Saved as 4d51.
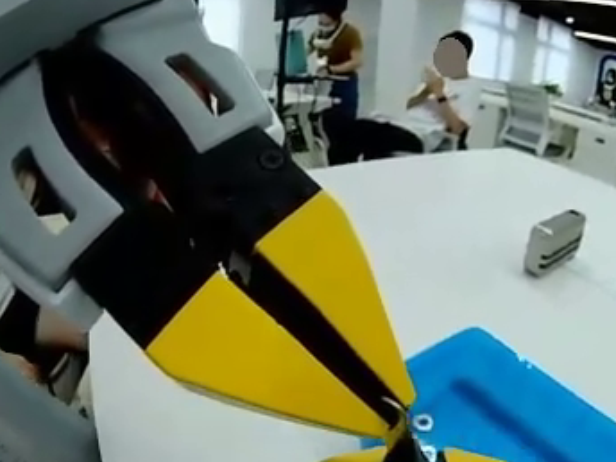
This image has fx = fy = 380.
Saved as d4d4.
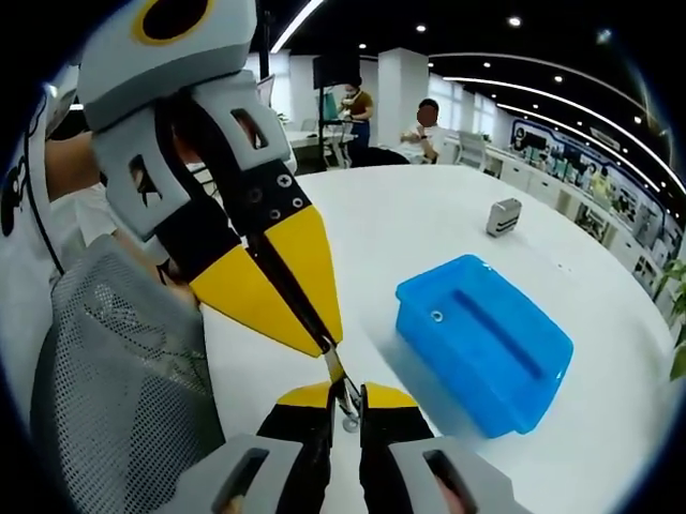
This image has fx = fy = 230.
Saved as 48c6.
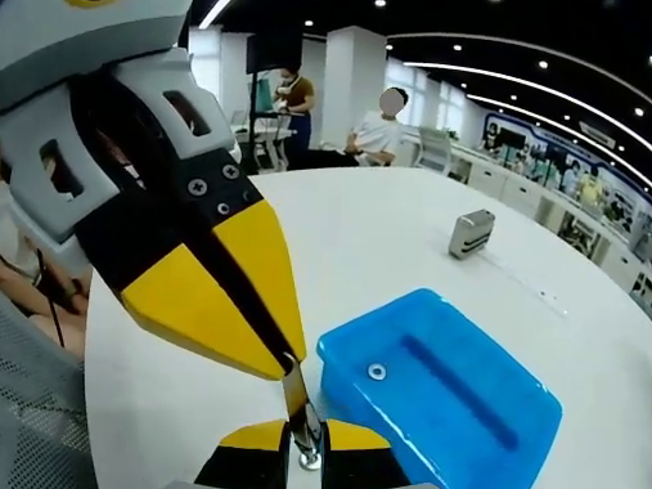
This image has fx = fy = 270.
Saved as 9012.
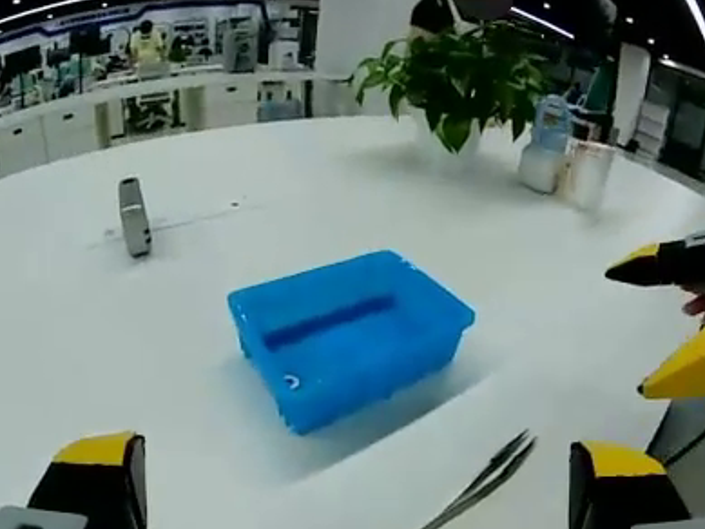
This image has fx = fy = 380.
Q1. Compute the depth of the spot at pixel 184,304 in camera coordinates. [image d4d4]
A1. 0.2 m

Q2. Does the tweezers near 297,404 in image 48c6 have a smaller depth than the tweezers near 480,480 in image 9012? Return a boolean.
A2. true

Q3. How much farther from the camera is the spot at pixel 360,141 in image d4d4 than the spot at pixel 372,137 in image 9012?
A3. 1.1 m

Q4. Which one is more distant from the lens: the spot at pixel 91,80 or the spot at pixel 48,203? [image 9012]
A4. the spot at pixel 91,80

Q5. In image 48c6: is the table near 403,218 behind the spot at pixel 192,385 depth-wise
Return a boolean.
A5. true

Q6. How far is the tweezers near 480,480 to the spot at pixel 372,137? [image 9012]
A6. 0.9 m

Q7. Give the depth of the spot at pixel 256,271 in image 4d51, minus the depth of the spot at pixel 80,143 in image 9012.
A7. -1.8 m

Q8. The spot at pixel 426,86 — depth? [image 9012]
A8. 0.7 m

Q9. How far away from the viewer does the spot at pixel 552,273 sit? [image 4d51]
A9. 0.4 m

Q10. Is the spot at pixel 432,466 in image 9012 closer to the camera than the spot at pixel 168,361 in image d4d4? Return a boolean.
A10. false

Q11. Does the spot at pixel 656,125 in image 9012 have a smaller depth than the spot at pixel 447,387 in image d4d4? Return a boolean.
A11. false

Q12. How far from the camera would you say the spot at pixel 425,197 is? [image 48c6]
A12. 0.7 m

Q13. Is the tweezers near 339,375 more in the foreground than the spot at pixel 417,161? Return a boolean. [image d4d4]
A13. true

